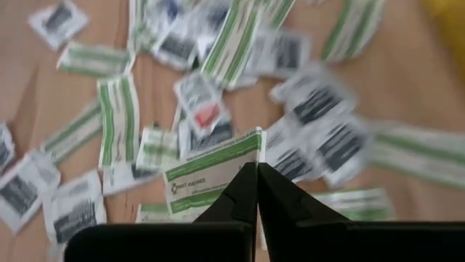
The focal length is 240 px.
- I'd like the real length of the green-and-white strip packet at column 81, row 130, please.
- 0.060 meters
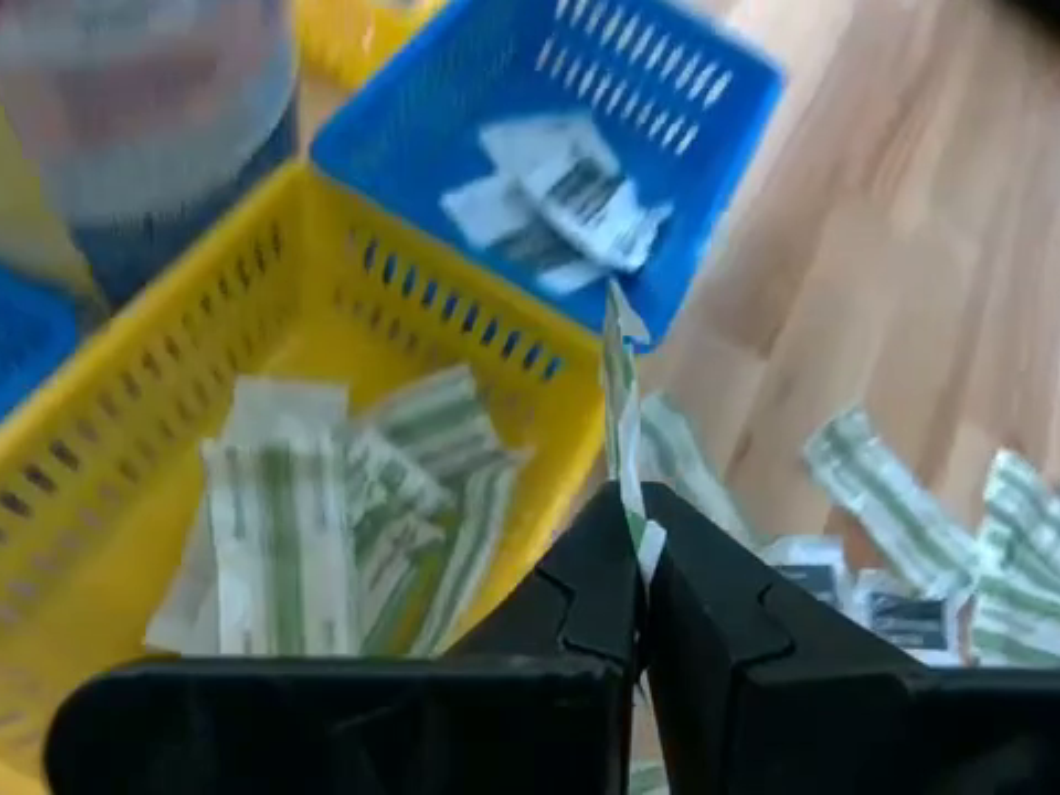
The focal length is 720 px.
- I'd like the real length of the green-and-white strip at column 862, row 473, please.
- 0.078 meters
